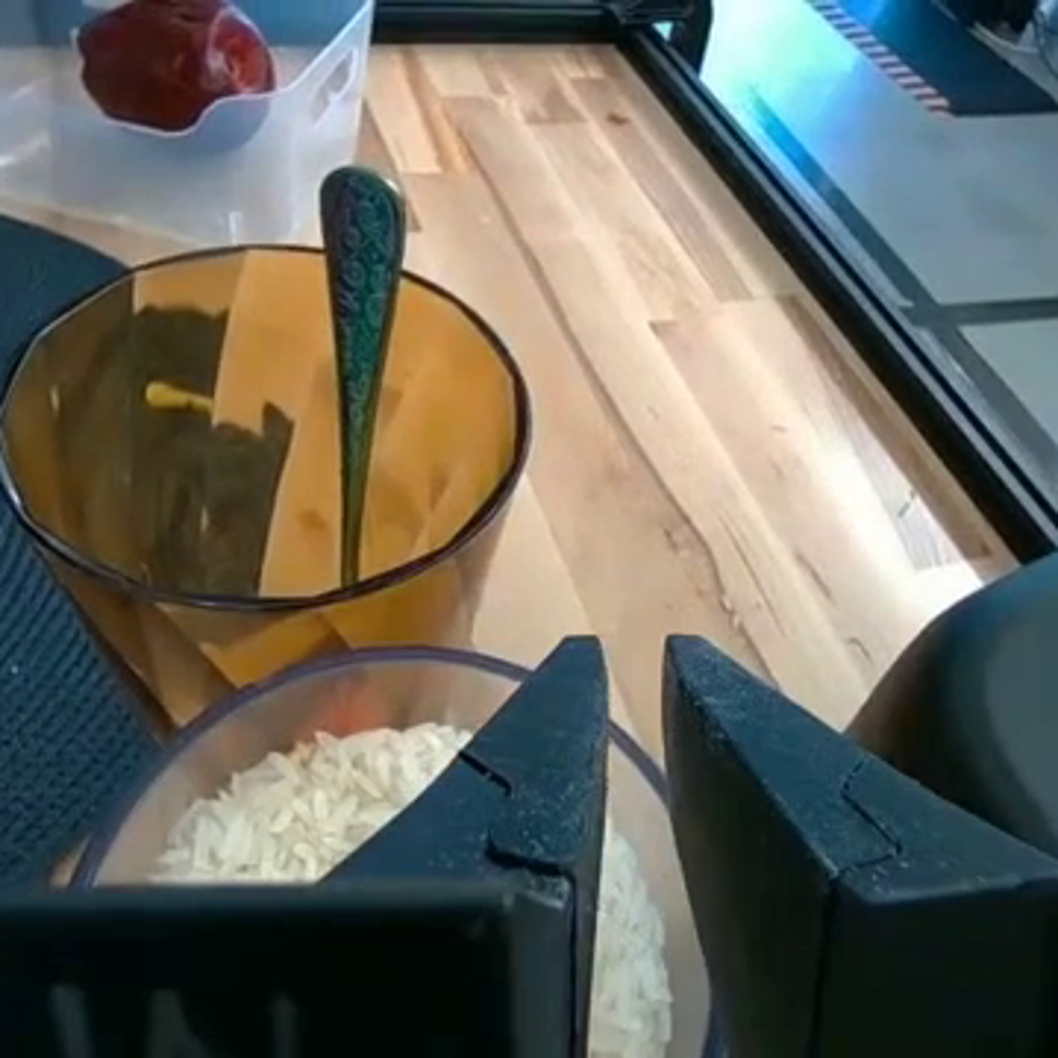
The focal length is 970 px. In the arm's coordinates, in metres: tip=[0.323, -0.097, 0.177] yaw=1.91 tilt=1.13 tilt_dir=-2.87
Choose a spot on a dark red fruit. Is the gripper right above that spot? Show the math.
Dark red fruit: pixel (171, 54)
Going straight down, the gripper lands: below the picture
Gap right in the picture ≈ -0.176 m
Gap up in the picture ≈ 0.393 m
Picture right, in the arm's axes = (cos(yaw), sin(yaw)) = (cos(1.91), sin(1.91)) = (-0.333, 0.943)
Picture up, in the arm's axes = (-sin(yaw), cos(yaw)) = (-0.943, -0.333)
Move = gap right × picture right + gap up × picture up = -0.176 × (-0.333, 0.943) + 0.393 × (-0.943, -0.333) = (-0.312, -0.297) m
Goal = tip + move = (0.323, -0.097) + (-0.312, -0.297) = (0.011, -0.394) m
Distance to move = √((-0.312)² + (-0.297)²) = 0.431 m
Lined up (within 0.02 m)? 0.431 ≥ 0.02, so no
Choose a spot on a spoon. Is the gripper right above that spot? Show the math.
Spoon: pixel (357, 324)
Going straight down, the gripper lands: below the picture
Gap right in the picture ≈ -0.050 m
Gap up in the picture ≈ 0.106 m
Picture right, in the arm's axes = (cos(yaw), sin(yaw)) = (cos(1.91), sin(1.91)) = (-0.333, 0.943)
Picture up, in the arm's axes = (-sin(yaw), cos(yaw)) = (-0.943, -0.333)
Move = gap right × picture right + gap up × picture up = -0.050 × (-0.333, 0.943) + 0.106 × (-0.943, -0.333) = (-0.083, -0.082) m
Goal = tip + move = (0.323, -0.097) + (-0.083, -0.082) = (0.240, -0.179) m
Distance to move = √((-0.083)² + (-0.082)²) = 0.117 m
Lined up (within 0.02 m)? 0.117 ≥ 0.02, so no
